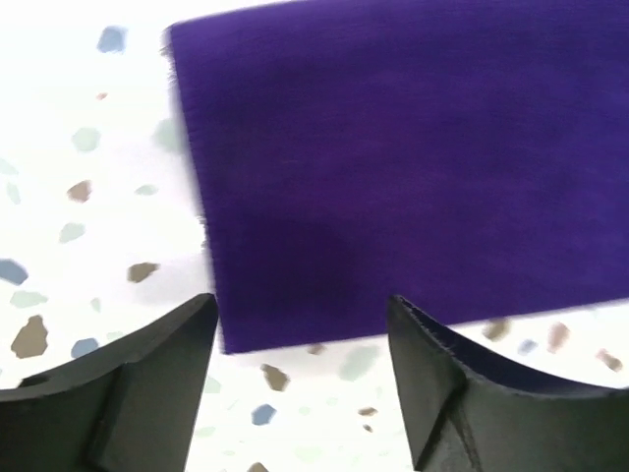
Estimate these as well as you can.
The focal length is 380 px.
Compared with the fingertips, the purple towel at (425, 149) sits off to the side by 0.056 metres to the right.
In the gripper's forward direction, the gap from the tips to the purple towel at (425, 149) measures 0.065 metres.
